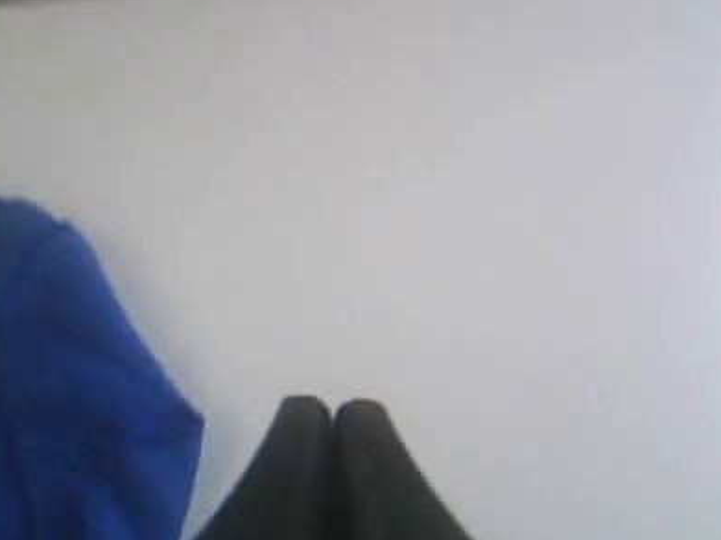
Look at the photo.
**Question:** does pixel [443, 80] sit closer to the lens than pixel [399, 384] does
**Answer:** no

**Question:** Is pixel [61, 310] more than 8.1 inches from where the picture was taken?
**Answer:** yes

**Question:** How far off is pixel [270, 240] from whoever took this picture? Report lengths in inches. Just the number.
**Answer:** 18.6

**Question:** depth from camera for pixel [661, 152]
Report lengths in inches. Just the number.
**Answer:** 18.5

**Question:** I'd like the distance from the camera to pixel [30, 417]. Report lengths in inches. Just the number.
**Answer:** 16.5

**Question:** Measure how far pixel [30, 417] and pixel [61, 310] are from each other. Report lengths in inches. Just the number.
**Answer:** 2.2

